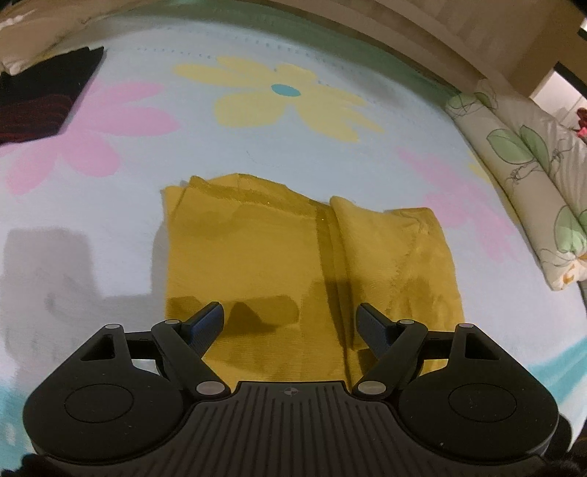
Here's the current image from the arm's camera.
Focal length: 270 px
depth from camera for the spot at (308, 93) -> 14.9 inches.
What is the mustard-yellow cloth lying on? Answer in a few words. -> A light sheet with a flower pattern
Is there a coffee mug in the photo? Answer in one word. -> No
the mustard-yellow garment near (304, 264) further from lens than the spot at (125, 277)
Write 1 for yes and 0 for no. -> 1
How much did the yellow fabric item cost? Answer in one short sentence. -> The photo doesn't show its price, so I can't tell.
